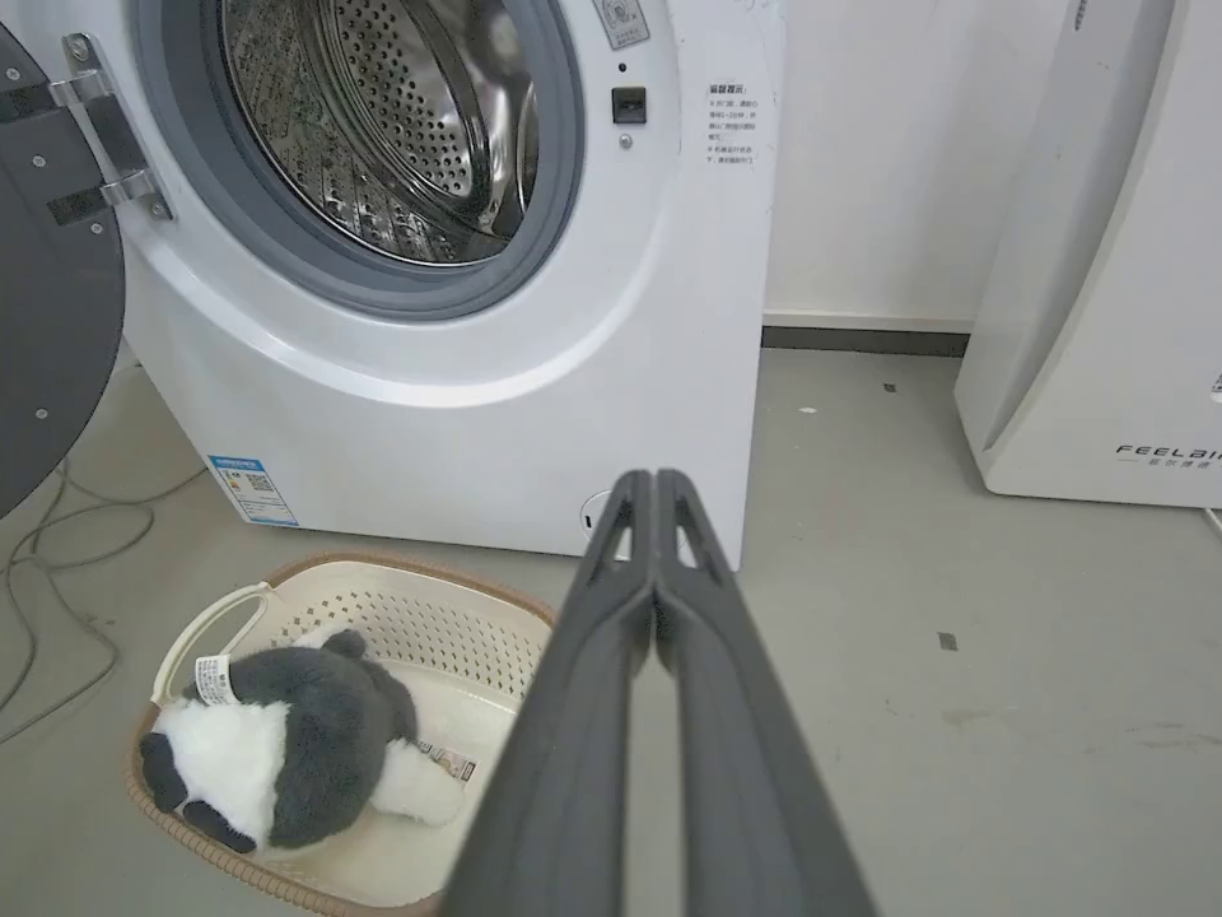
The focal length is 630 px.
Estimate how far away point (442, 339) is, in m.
0.557
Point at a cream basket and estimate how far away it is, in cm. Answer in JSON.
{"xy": [455, 632], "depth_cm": 58.0}
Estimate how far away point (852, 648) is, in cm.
63.5
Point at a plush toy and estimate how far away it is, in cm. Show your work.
Position in the image: (279, 749)
Endpoints: (280, 649), (312, 842)
Size in the image = sqrt((312 - 280)**2 + (842 - 649)**2) = 196 px
Physical size ~ 13.0 cm
Depth = focal length * physical size / size in the image = 630 * 13.0 / 196 = 41.8 cm
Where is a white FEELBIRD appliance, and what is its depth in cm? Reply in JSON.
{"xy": [1218, 320], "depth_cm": 56.0}
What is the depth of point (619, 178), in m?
0.441
